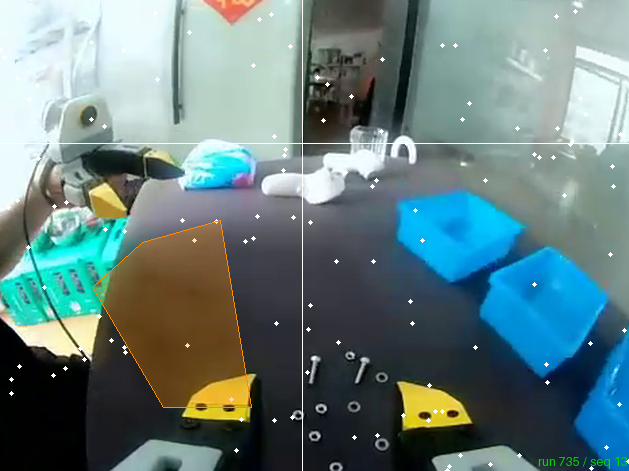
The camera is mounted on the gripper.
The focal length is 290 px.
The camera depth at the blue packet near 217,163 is forty-eight centimetres.
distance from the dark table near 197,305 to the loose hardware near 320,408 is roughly sixteen centimetres
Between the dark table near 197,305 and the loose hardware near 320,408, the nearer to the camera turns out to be the loose hardware.
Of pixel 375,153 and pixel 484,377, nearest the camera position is pixel 484,377.
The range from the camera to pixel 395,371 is twenty-one centimetres.
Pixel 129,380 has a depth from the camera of eighteen centimetres.
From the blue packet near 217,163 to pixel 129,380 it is thirty-eight centimetres.
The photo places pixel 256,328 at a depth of twenty-four centimetres.
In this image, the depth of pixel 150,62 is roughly one hundred eighteen centimetres.
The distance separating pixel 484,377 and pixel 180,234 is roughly forty centimetres.
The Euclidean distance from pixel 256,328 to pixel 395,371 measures thirteen centimetres.
